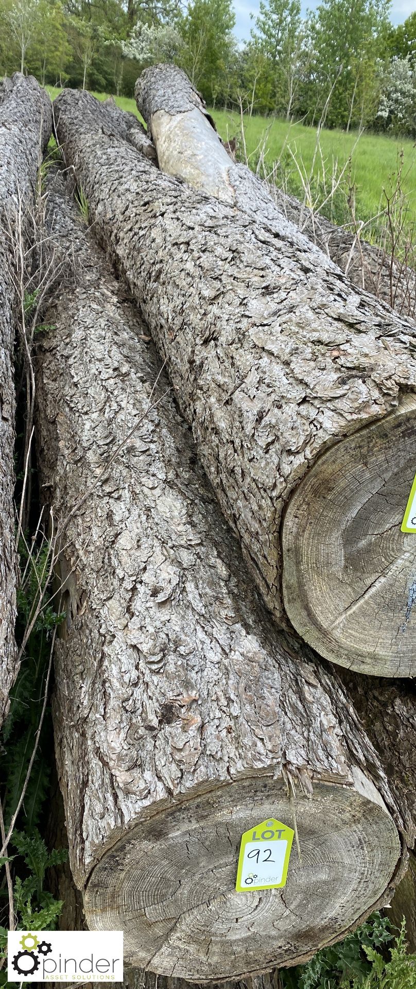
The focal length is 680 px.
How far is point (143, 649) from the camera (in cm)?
104.4
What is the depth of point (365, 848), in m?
1.01
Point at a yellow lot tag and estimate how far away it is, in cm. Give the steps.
Location: (264, 856)
Endpoints: (248, 891), (278, 821)
Size in the image = √((278 − 248)² + (891 − 821)²) = 76 px
Physical size ≈ 11.0 cm
Depth = focal length × physical size / size in the image = 680 × 11.0 / 76 = 98.4 cm
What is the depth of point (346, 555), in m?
1.05
